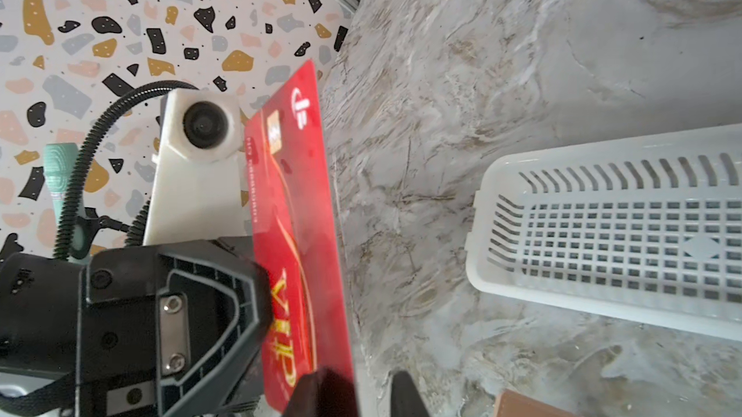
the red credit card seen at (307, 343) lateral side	Left
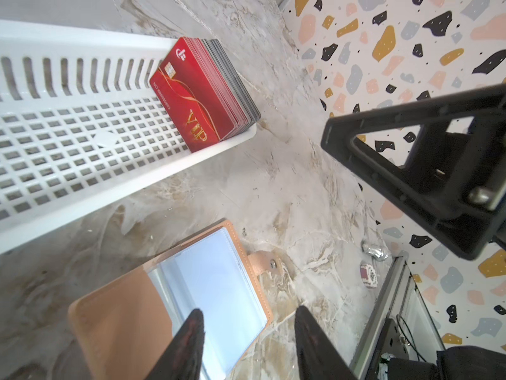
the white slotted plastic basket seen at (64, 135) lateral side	Left
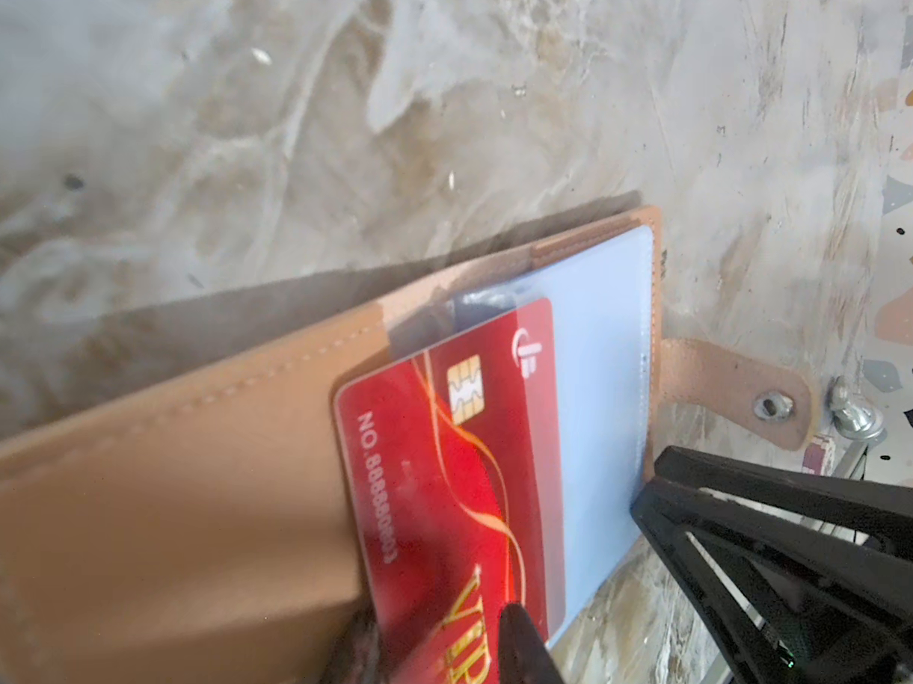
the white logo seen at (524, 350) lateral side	Right
